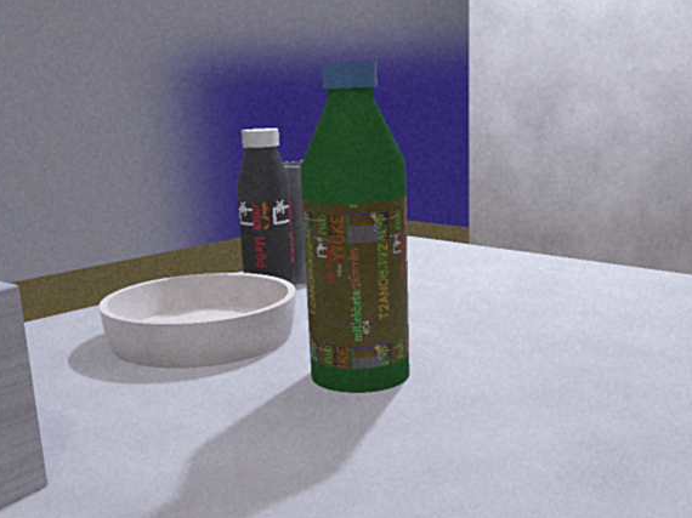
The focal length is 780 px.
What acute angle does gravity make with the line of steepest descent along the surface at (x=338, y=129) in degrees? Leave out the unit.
25
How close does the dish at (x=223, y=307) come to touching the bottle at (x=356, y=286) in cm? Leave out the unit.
4
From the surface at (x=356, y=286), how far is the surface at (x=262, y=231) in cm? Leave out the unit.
22
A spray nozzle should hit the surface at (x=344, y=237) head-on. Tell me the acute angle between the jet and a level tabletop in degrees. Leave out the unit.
0
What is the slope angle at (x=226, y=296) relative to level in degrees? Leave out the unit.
80
